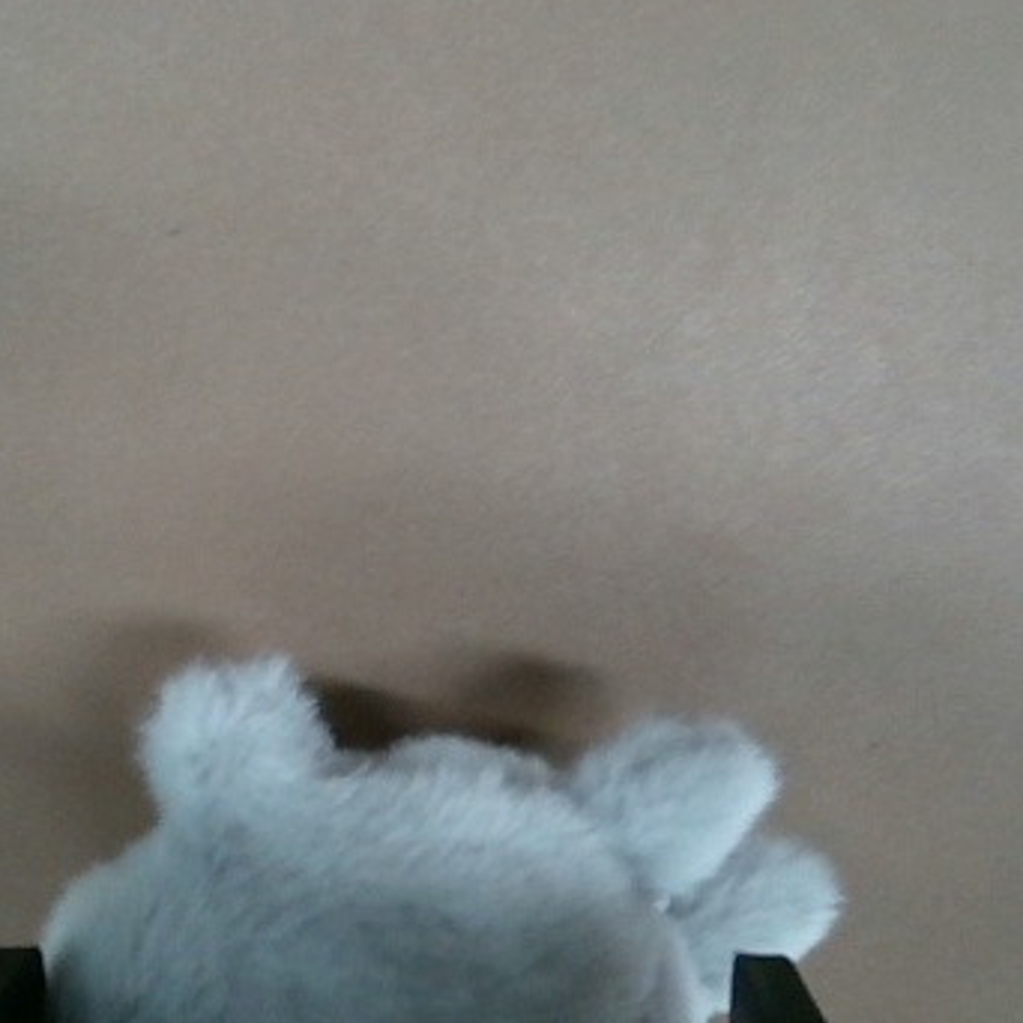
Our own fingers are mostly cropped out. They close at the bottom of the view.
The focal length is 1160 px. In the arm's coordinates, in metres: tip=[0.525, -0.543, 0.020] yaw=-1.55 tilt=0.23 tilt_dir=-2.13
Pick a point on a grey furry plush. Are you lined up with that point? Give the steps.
Grey furry plush: at (378, 1015)
Where the gripper would land: (388, 1019)
Offset right in the picture ≈ -0.005 m
Offset up in the picture ≈ 0.019 m
Picture right, in the arm's axes = (cos(yaw), sin(yaw)) = (cos(-1.55), sin(-1.55)) = (0.021, -1.000)
Picture up, in the arm's axes = (-sin(yaw), cos(yaw)) = (1.000, 0.021)
Move = offset right * picture right + offset up * picture up = -0.005 * (0.021, -1.000) + 0.019 * (1.000, 0.021) = (0.019, 0.005) m
Goal = tip + move = (0.525, -0.543) + (0.019, 0.005) = (0.544, -0.538) m
Distance to move = sqrt(0.019^2 + 0.005^2) = 0.01965 m
Lined up (within 0.02 m)? 0.01965 < 0.02, so yes
